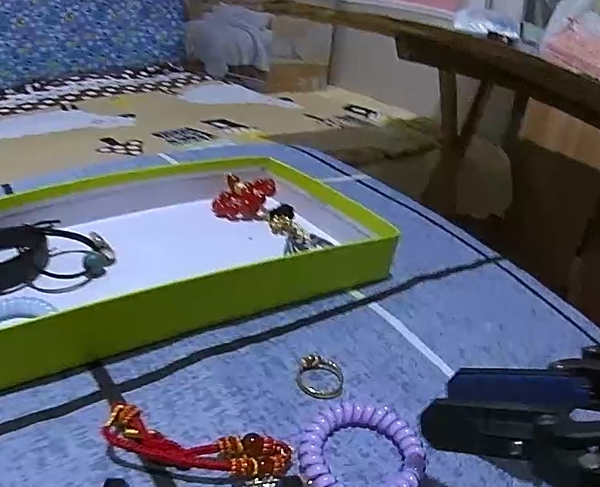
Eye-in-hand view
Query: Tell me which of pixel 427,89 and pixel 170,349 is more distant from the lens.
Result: pixel 427,89
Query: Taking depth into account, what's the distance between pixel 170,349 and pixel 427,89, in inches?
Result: approx. 53.0 inches
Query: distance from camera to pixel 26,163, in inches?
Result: approx. 24.7 inches
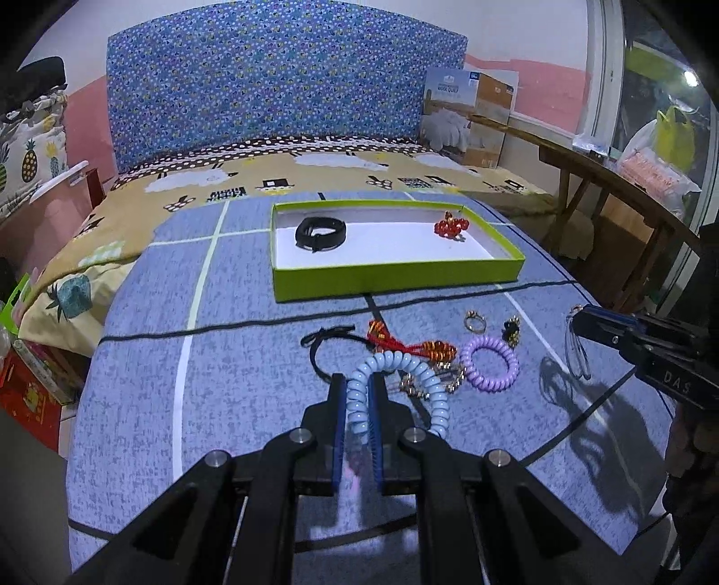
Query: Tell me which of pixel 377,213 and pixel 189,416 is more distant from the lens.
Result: pixel 377,213
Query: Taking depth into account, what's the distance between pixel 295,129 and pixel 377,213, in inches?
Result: approx. 45.5 inches
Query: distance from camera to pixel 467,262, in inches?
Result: approx. 10.0 inches
